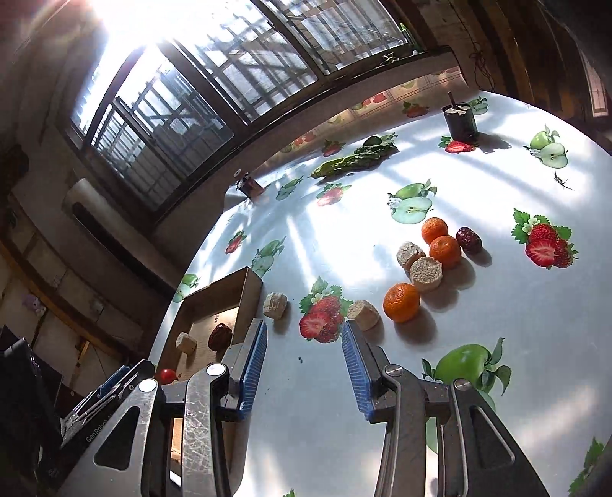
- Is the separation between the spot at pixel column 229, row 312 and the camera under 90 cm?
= yes
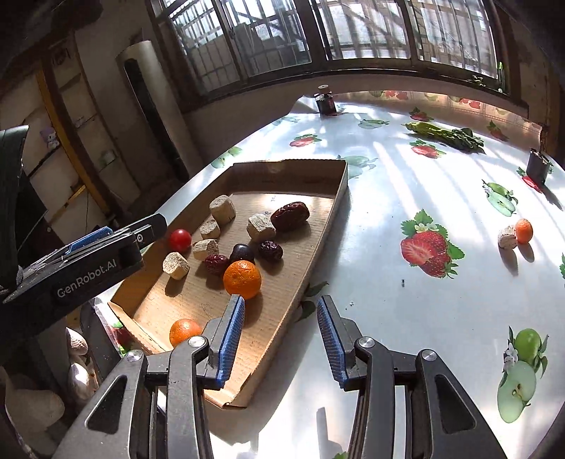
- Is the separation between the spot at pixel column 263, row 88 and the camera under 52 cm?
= no
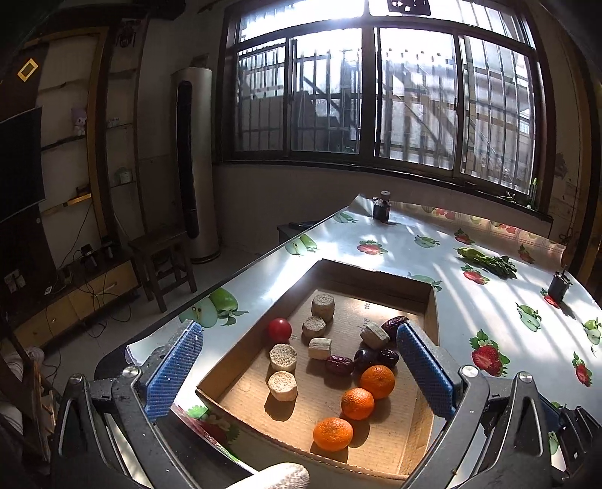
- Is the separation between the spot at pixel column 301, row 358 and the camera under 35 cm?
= yes
